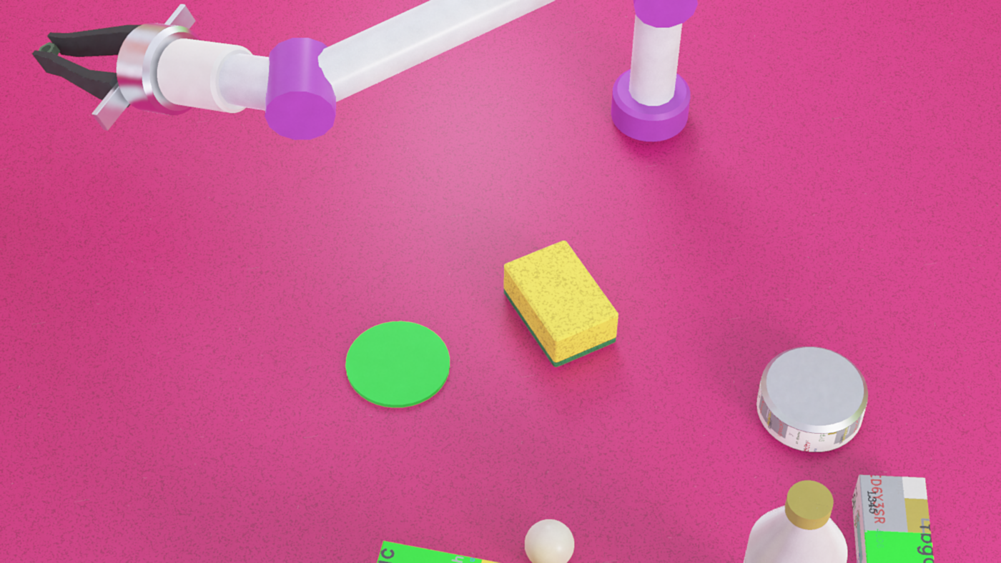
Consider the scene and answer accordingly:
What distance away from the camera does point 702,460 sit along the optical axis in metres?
1.459

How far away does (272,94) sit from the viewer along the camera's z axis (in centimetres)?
139.7

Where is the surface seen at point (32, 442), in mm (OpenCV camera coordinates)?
(-372, 128, 1466)

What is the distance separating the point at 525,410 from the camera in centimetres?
148.9

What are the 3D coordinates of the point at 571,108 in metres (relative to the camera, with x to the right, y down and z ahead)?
(0.066, -0.160, 1.703)

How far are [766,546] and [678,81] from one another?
1.877 feet

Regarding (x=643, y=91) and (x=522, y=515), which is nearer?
(x=522, y=515)

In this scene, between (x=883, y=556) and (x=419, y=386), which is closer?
(x=883, y=556)

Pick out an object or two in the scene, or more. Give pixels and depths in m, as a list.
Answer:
- coaster (397, 364): 1.512 m
- sponge (560, 304): 1.509 m

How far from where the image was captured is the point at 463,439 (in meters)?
1.470

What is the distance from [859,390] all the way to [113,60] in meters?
0.766

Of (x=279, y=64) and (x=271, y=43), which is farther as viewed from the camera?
(x=271, y=43)

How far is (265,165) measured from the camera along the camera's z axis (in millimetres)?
1655

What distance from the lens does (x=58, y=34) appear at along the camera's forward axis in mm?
1595

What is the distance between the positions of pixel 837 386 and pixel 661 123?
1.053ft

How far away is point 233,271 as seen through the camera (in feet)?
5.177

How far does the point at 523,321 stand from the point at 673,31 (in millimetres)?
285

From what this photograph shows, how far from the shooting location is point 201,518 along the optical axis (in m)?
1.423
